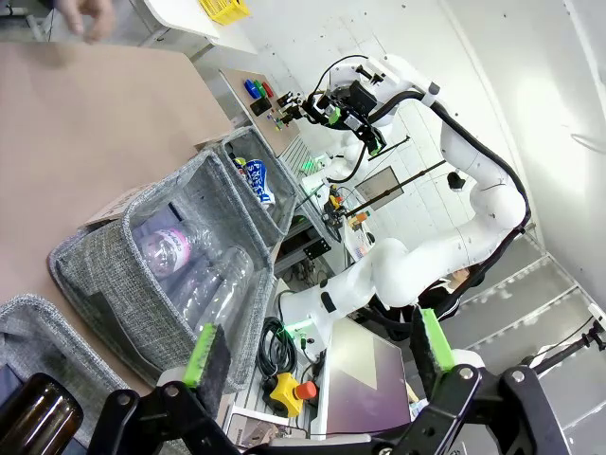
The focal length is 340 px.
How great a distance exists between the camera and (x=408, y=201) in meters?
3.472

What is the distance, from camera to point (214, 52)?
2.919 meters

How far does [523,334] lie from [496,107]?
224.2cm

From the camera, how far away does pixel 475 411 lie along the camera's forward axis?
8.9cm

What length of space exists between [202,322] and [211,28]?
4.612ft

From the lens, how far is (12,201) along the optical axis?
0.263 metres

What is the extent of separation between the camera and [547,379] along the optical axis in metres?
2.182

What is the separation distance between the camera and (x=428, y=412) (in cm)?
7.9

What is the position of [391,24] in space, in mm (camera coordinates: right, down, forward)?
(828, -1943, 2720)

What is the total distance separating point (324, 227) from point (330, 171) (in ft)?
1.115

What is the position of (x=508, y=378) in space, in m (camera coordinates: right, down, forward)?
(0.063, 0.045, 0.085)

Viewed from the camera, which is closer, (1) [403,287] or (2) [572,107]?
(1) [403,287]

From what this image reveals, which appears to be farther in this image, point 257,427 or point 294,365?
point 294,365

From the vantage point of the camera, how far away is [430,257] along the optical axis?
32.01 inches

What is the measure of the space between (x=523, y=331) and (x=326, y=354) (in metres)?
2.693

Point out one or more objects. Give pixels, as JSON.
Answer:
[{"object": "blue can", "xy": [258, 183]}]

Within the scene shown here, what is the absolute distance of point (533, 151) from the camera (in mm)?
2687
